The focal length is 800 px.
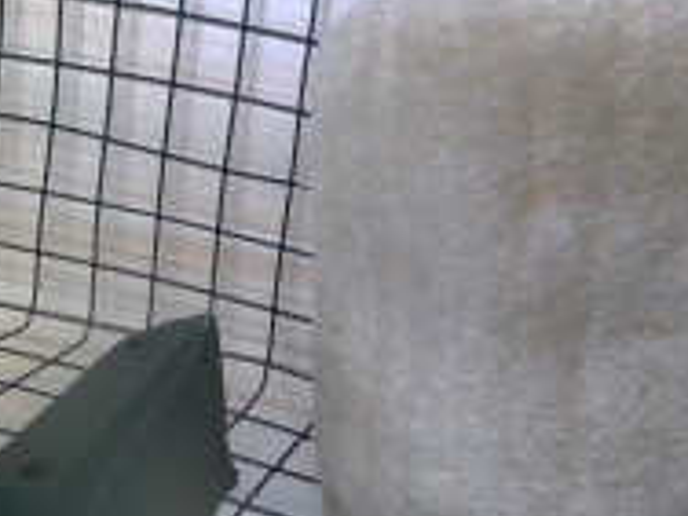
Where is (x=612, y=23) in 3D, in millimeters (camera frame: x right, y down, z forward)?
(26, -23, 77)

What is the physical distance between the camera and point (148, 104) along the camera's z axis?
0.167 meters

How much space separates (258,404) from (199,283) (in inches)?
1.10

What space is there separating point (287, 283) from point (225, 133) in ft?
0.104

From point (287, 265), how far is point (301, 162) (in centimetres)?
2.1

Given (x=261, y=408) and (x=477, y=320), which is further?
(x=261, y=408)

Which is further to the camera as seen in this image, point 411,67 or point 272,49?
point 272,49

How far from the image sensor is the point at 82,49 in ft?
0.556

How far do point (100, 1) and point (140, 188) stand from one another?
3.7cm

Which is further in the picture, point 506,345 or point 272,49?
point 272,49

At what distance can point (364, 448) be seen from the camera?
9.5 cm

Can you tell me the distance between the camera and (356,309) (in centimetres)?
9.2

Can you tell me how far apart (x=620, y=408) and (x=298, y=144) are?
9.2 cm

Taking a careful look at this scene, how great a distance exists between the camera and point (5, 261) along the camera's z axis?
18.3 cm

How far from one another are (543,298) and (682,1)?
3.3cm

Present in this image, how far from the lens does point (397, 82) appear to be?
85 mm

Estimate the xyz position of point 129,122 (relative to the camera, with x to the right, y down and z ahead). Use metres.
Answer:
(-0.042, -0.027, 0.168)

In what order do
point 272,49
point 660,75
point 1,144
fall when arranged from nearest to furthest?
point 660,75
point 272,49
point 1,144

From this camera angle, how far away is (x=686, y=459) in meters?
0.084

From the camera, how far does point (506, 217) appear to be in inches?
3.23

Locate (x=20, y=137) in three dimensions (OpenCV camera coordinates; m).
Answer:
(-0.066, -0.025, 0.177)

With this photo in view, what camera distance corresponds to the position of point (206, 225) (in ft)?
0.545

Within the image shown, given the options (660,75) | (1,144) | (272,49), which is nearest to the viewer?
(660,75)
